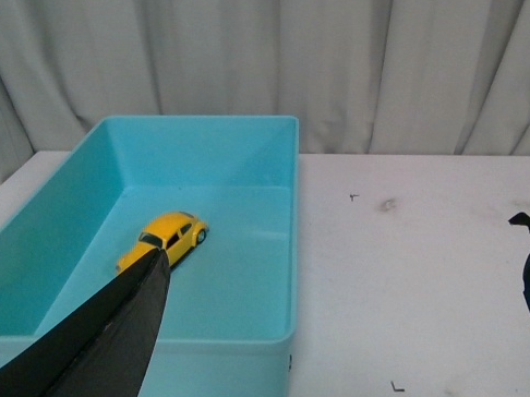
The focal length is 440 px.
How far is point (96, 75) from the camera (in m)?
0.546
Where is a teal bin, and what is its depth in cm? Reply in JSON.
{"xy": [100, 221], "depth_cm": 50.2}
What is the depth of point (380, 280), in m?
0.434
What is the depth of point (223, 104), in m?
0.560
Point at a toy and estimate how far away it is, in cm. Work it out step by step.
Location: (176, 232)
Edge pixels: (144, 228), (176, 264)
Apparent span = sqrt((176 - 144)^2 + (264 - 228)^2) = 48 px
Physical span: about 4.7 cm
Distance from the camera = focal length * physical span / apparent span = 440 * 4.7 / 48 = 43.1 cm
